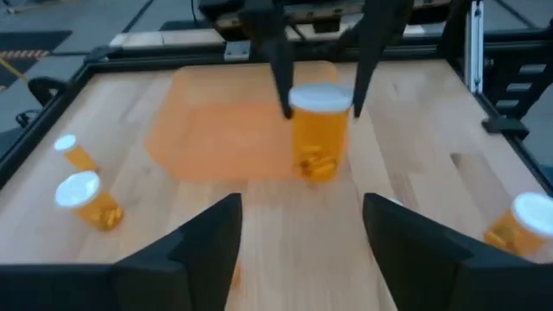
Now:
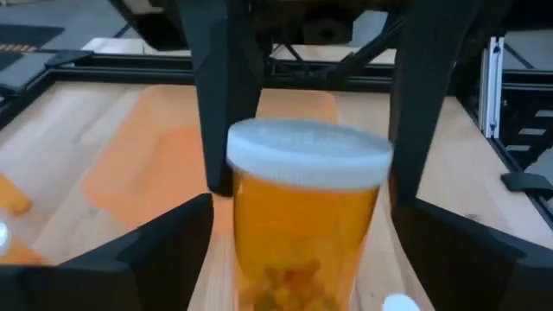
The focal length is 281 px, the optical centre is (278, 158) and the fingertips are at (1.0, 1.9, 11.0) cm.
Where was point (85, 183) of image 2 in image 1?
[145, 143]
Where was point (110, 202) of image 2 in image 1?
[164, 158]
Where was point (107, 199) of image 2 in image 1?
[161, 156]
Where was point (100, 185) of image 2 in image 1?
[156, 144]
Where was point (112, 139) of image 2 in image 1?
[158, 112]
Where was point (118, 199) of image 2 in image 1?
[171, 154]
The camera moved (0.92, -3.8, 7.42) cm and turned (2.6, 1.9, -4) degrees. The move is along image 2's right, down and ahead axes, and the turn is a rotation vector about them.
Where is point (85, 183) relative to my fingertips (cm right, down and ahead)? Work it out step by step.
Match in image 1: (145, 143)
Lens distortion: small
With the camera's turn undone = (145, 143) rotated by (-2.6, -1.9, 4) degrees = (135, 146)
Parallax in x = 135 - 85 = 50 px
Pixels from centre = 135 - 278 = -143 px
Depth = (focal length × move right - pixels from centre × move ahead) / parallax = (281 × 0.92 - (-143) × 7.42) / 50 = (258.52 - (-1061.06)) / 50 = 1319.58 / 50 = 26.4 cm
Right of the camera ≈ -18.5 cm
Down from the camera ≈ 2.4 cm
From the fingertips = (right, down, depth) - fingertips = (-18.5, 2.4, 26.4) - (1.0, 1.9, 11.0) = (-19.5, 0.5, 15.4) cm
Between the fingers? no
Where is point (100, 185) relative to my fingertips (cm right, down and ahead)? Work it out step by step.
Match in image 1: (156, 144)
Lens distortion: small
With the camera's turn undone = (156, 144) rotated by (-2.6, -1.9, 4) degrees = (146, 148)
Parallax in x = 146 - 100 = 46 px
Pixels from centre = 146 - 278 = -132 px
Depth = (focal length × move right - pixels from centre × move ahead) / parallax = (281 × 0.92 - (-132) × 7.42) / 46 = (258.52 - (-979.44)) / 46 = 1237.96 / 46 = 26.9 cm
Right of the camera ≈ -17.2 cm
Down from the camera ≈ 2.6 cm
From the fingertips = (right, down, depth) - fingertips = (-17.2, 2.6, 26.9) - (1.0, 1.9, 11.0) = (-18.2, 0.7, 15.9) cm
Between the fingers? no
